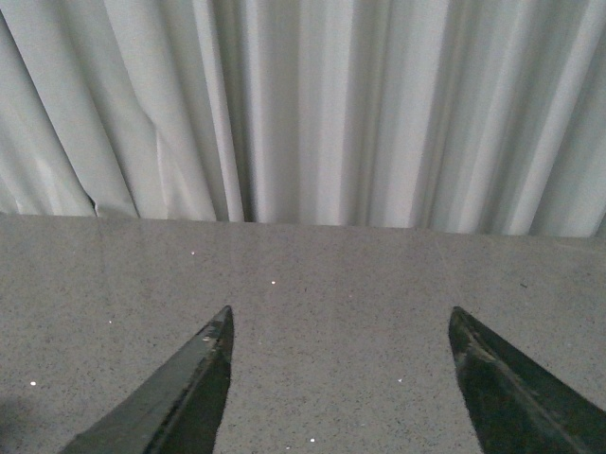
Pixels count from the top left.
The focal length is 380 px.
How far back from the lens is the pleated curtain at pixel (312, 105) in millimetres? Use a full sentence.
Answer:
The scene depth at the pleated curtain at pixel (312, 105) is 640 millimeters.
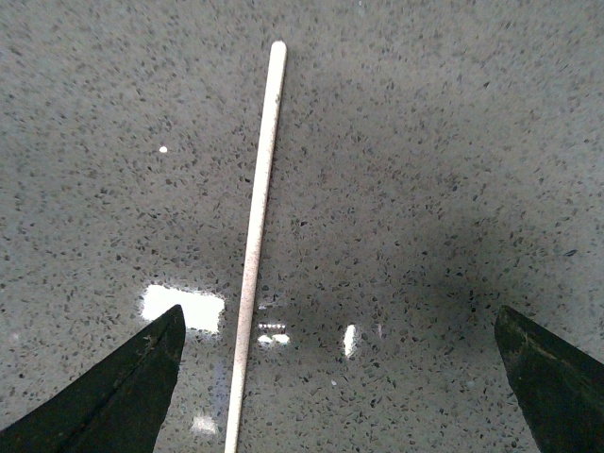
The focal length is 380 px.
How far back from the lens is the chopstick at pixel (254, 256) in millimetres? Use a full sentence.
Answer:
The scene depth at the chopstick at pixel (254, 256) is 174 millimeters.
